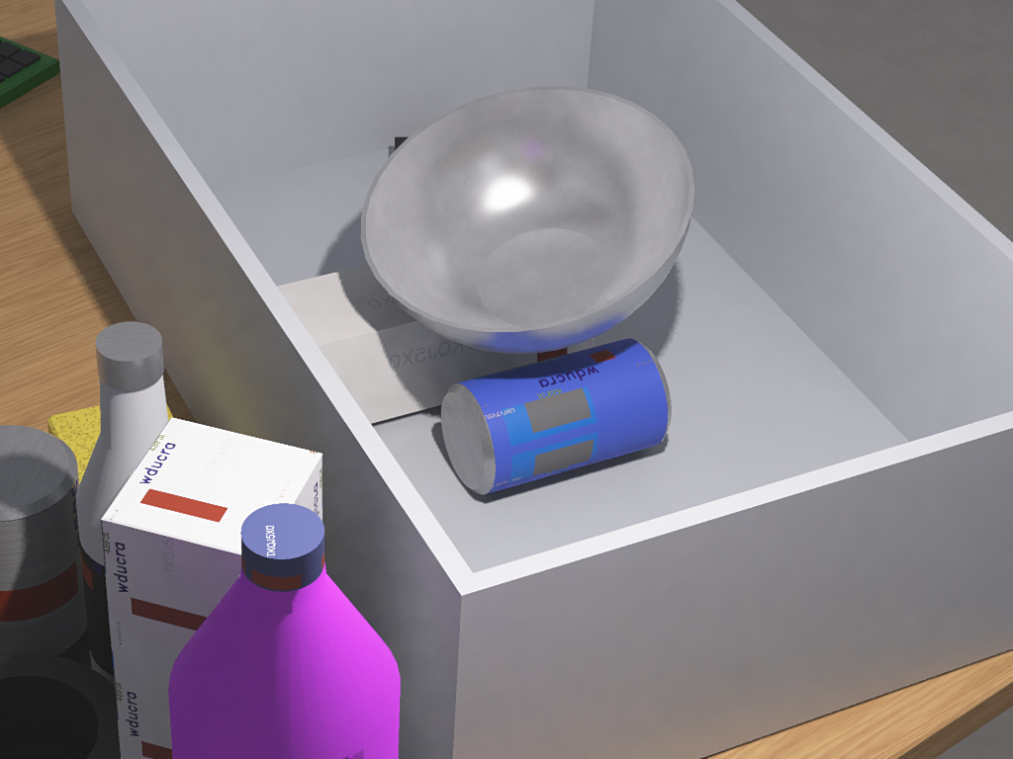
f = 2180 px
Input: Work out how far the bowl seen at column 529, row 217 is from the camera's viewpoint.
Output: 1324 mm.
Input: How far away from the viewer does the can seen at column 555, row 415 sit?
Output: 1239 mm.
Input: farther from camera: pixel column 999, row 664 than pixel column 621, row 327?
Output: No.
Input: Tell me how far into the scene pixel column 266, row 398 sits, measured from the camera.
Output: 1162 mm.
